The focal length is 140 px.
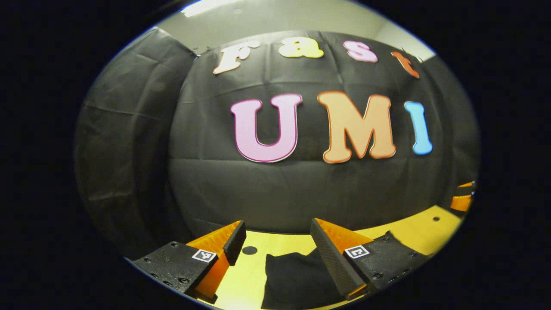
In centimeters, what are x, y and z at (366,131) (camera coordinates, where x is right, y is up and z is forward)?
(33.5, 10.4, 41.3)

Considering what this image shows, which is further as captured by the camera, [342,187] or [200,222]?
[200,222]

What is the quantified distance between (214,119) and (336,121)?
513 millimetres

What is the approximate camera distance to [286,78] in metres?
0.491

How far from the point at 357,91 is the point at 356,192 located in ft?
1.498

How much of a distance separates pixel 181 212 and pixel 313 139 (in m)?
0.764

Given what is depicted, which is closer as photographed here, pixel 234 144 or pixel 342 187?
pixel 342 187

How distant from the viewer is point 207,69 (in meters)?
0.634

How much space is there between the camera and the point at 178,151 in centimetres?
57.1

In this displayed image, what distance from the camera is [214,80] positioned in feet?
1.955

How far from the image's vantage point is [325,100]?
1.469 ft

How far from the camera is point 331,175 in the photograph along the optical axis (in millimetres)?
430

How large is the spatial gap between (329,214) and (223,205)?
42.5 centimetres

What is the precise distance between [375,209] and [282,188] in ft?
1.340

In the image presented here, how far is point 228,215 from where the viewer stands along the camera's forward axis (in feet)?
1.657

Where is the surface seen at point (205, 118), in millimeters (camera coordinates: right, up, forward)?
(-333, 205, 567)

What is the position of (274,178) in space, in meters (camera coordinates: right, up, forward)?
(-0.002, -0.087, 0.470)

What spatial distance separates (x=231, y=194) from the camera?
50.6 centimetres

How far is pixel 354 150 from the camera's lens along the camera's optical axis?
0.425m

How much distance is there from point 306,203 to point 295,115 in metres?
0.358
